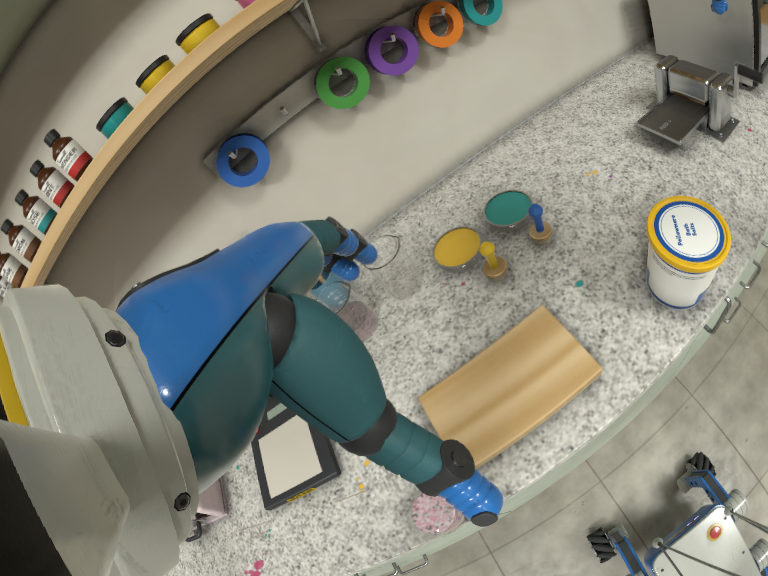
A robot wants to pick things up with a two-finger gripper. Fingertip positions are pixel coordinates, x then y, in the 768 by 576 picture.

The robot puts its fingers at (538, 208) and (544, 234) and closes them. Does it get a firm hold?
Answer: Yes

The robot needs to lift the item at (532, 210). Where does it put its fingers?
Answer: [[525, 224], [551, 217]]

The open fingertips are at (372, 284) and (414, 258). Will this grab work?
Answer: Yes

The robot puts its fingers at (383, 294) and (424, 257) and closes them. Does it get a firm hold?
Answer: No

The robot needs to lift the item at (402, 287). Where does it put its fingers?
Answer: [[375, 286], [414, 250]]

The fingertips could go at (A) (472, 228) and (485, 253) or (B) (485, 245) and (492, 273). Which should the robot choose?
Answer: B

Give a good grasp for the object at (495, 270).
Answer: [[478, 263], [503, 252]]

